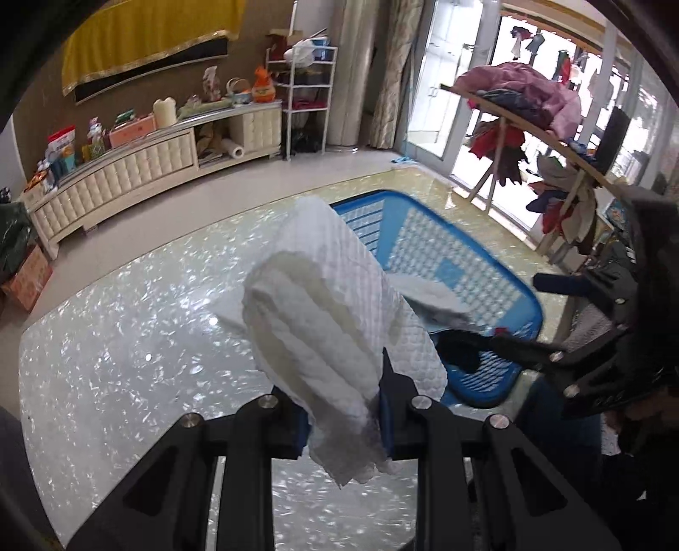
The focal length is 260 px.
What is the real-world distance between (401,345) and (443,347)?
15.6 cm

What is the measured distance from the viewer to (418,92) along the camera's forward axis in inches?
63.56

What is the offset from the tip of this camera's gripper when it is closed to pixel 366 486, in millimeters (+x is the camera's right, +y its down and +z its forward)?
(24, 176, 80)

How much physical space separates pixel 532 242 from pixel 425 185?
4.374ft

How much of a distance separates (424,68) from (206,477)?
2424mm

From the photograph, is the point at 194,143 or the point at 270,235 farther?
the point at 194,143

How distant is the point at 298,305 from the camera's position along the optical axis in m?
0.08

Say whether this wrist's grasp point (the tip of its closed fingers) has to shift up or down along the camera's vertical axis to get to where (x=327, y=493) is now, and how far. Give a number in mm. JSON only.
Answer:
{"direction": "down", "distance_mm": 179}

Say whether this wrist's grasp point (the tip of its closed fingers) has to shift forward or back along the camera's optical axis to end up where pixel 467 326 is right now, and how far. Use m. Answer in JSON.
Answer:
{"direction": "forward", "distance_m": 0.140}

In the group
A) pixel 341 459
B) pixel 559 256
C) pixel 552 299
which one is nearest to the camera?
pixel 341 459

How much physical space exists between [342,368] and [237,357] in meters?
0.26

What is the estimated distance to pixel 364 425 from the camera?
0.262 ft

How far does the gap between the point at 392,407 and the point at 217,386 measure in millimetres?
260

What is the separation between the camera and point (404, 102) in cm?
164.2

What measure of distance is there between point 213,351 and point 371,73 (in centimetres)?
212.8

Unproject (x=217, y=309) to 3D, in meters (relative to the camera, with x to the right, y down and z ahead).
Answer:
(-0.174, 0.034, 0.330)

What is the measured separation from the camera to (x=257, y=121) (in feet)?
4.26

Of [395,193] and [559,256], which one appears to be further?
[559,256]

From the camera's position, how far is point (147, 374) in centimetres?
24.8

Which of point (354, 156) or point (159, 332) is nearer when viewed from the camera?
point (159, 332)

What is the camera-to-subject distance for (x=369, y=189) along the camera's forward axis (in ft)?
1.86

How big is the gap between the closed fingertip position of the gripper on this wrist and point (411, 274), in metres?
0.26

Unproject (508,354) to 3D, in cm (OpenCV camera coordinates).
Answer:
(9.6, 4.1, 12.5)

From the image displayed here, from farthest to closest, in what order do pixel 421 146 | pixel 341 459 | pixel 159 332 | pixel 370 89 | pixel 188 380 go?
1. pixel 421 146
2. pixel 370 89
3. pixel 159 332
4. pixel 188 380
5. pixel 341 459

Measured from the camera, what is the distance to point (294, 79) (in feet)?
3.87

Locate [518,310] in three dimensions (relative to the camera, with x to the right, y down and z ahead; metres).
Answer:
(0.203, 0.029, 0.250)

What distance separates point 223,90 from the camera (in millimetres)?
1154
